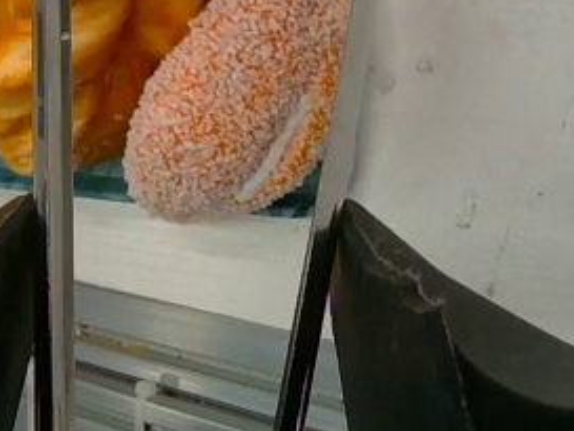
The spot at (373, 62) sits 30.0 centimetres from the camera.
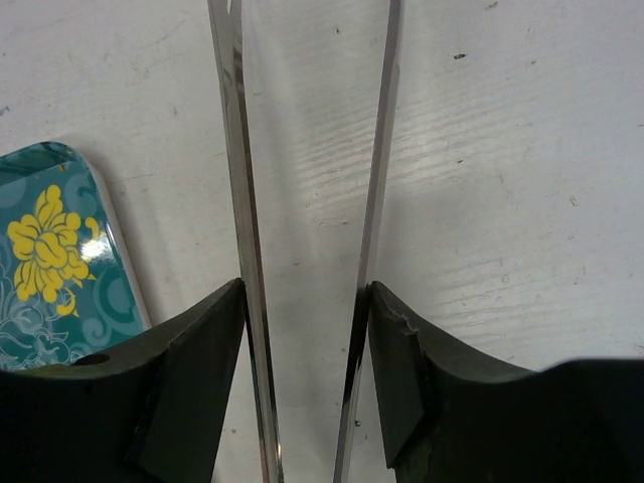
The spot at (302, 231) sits 17.9 centimetres from the camera.
